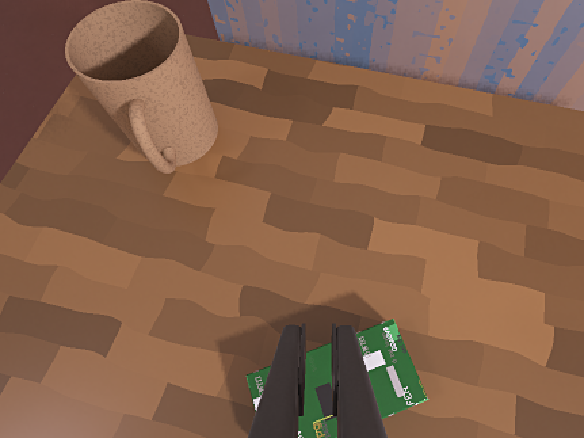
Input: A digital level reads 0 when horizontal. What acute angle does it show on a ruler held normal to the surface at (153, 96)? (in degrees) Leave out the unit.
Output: 1
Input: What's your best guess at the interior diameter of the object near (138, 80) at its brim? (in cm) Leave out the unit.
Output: 7.6
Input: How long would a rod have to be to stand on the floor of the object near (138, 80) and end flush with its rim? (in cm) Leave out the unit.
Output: 10.2
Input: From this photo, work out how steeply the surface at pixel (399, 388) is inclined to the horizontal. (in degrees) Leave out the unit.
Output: 0
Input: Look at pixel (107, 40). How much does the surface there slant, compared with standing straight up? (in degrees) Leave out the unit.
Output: 1
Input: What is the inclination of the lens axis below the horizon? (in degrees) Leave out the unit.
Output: 65
